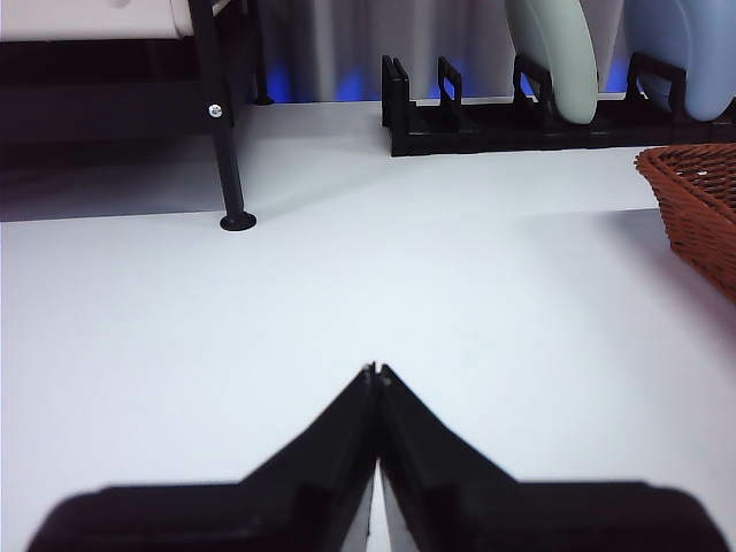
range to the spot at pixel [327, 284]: 0.354 m
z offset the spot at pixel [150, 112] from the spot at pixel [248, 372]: 0.075 m
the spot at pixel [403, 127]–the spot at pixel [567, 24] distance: 0.175 m
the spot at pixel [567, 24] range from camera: 0.476 m
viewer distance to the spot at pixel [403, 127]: 0.537 m
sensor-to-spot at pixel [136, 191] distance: 0.479 m
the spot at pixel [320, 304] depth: 0.335 m
